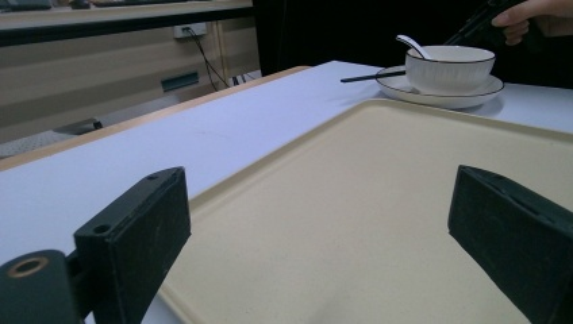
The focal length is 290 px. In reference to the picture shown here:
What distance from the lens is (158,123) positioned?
1.386 feet

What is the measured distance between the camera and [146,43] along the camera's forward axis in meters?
1.306

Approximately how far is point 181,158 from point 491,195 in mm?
307

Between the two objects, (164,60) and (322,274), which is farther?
(164,60)

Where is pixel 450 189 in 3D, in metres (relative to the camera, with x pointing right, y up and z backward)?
(0.144, -0.024, -0.257)

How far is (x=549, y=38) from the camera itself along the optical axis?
433mm

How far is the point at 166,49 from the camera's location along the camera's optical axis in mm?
1374

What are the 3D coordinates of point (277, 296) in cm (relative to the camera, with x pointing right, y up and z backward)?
(-0.5, -8.1, -17.6)

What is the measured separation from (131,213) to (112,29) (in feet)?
3.898

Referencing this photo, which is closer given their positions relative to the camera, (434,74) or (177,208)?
(177,208)

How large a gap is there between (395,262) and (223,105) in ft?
1.202

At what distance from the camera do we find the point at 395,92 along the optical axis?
1.364 feet

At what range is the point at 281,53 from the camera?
1.307 m

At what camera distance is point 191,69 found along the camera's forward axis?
4.903 ft

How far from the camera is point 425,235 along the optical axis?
212mm

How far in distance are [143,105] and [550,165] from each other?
1.499 meters

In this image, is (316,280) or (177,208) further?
(316,280)
